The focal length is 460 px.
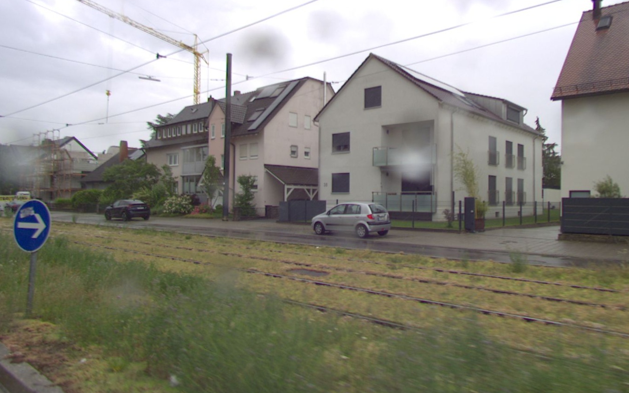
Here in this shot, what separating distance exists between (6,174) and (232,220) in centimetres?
5521

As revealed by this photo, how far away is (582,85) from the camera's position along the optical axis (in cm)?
2112

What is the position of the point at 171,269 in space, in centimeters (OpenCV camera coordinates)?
(-338, 167, 1132)

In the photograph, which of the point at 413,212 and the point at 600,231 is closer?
the point at 600,231

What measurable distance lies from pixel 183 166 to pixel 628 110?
3646cm

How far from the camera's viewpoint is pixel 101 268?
9.65 metres

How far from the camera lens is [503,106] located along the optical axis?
35.4m

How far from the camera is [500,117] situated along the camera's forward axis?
35129 mm

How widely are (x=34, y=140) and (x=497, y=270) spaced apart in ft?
253

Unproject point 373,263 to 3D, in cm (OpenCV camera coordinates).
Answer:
(154, 170, 1196)

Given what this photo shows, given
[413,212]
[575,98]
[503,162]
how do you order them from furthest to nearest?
[503,162], [413,212], [575,98]

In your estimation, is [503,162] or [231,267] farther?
[503,162]

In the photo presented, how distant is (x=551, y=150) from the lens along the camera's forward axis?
58.3m

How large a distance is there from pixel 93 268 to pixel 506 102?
108ft

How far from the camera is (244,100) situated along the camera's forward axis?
46568 millimetres

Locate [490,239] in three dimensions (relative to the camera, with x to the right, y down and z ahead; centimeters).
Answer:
(722, 171, 1861)

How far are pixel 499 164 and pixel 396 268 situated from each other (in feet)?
86.0

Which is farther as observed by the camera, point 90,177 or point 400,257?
point 90,177

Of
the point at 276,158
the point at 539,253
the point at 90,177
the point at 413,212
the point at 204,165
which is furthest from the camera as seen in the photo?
the point at 90,177

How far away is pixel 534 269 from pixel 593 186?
1397 centimetres

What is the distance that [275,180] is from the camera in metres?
36.9

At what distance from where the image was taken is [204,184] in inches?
1618

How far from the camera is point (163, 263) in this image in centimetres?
1231
